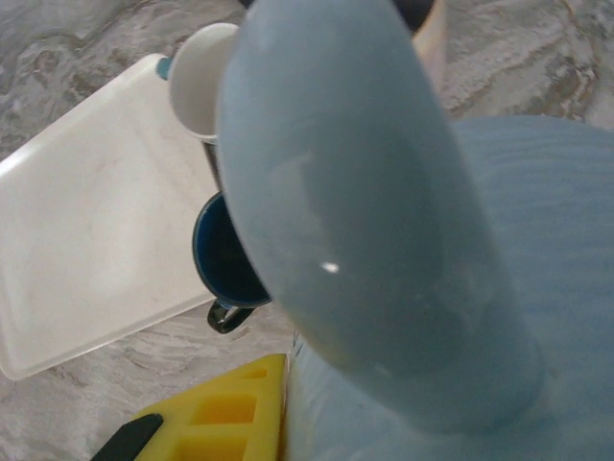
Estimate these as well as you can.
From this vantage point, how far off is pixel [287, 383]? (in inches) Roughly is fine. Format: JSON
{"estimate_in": 3}

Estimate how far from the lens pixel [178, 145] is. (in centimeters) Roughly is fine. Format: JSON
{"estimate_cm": 39}

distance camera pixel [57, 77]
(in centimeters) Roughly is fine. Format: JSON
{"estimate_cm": 47}

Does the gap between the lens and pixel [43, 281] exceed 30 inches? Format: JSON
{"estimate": false}

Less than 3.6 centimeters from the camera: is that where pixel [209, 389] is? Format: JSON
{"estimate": false}

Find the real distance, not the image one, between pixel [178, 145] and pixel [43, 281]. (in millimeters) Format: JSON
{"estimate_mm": 256}

